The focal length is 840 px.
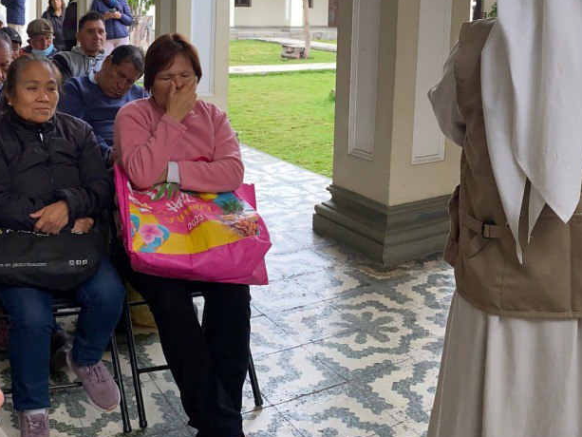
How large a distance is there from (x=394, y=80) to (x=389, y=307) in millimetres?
1531

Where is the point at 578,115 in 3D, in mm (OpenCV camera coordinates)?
(682, -243, 1926)

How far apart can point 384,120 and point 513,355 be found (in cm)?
346

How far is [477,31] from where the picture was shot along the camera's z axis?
2.11 m

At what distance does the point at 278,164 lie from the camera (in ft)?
27.6

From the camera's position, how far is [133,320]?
4303 mm

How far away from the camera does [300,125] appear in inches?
505

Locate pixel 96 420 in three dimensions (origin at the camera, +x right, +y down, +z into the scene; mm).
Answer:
(-768, 802, 3574)

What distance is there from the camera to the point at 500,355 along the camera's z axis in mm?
2125

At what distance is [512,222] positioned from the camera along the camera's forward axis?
203 centimetres

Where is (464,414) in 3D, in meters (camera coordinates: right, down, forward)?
(0.45, 0.51, 2.19)

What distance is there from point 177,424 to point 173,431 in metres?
0.07

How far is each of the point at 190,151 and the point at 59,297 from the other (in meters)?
0.76

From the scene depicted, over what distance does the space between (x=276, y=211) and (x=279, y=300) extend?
74.2 inches

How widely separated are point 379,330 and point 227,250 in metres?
1.40

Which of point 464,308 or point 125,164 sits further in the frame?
point 125,164

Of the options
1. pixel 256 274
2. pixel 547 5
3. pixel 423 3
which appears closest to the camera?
pixel 547 5

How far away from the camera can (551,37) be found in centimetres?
190

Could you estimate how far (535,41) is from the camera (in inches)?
76.8

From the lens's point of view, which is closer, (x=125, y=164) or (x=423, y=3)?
(x=125, y=164)

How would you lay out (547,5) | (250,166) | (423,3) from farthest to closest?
1. (250,166)
2. (423,3)
3. (547,5)

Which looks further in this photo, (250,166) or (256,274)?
(250,166)

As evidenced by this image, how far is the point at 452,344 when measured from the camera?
225 cm
